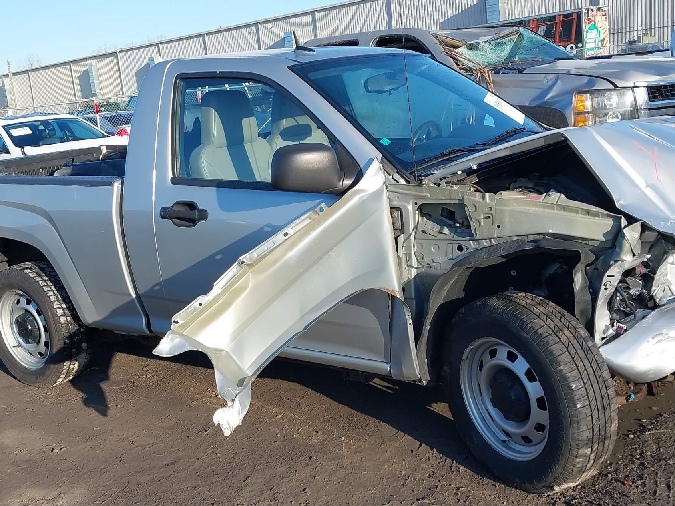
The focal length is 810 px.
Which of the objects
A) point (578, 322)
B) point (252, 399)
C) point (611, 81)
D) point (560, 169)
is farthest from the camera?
point (611, 81)

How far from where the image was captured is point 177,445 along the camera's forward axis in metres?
4.36

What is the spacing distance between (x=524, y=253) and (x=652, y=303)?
0.61 meters

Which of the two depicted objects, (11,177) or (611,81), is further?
(611,81)

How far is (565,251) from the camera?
10.7ft

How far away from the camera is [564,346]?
3158 millimetres

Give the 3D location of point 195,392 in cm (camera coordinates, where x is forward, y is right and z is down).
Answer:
(511, -91, 89)

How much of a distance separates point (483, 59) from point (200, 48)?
35.0 metres

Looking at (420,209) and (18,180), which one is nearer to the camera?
(420,209)

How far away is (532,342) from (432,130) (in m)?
1.43

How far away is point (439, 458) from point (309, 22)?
36738 millimetres

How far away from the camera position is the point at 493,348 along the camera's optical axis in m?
3.46

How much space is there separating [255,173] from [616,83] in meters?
5.66

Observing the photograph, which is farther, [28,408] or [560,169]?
[28,408]

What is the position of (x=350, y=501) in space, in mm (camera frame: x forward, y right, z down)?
(3606, 56, 1111)

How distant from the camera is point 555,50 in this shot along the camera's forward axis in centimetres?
1065

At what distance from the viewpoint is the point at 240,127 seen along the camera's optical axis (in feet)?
14.1

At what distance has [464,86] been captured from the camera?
4.76 m

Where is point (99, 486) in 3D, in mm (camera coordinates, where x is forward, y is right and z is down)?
(4006, -1189, 1170)

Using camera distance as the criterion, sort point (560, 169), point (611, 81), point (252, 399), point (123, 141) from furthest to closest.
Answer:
point (123, 141), point (611, 81), point (252, 399), point (560, 169)

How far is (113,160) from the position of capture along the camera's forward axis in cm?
614

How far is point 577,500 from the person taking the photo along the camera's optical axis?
134 inches

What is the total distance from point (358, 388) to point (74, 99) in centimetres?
4888
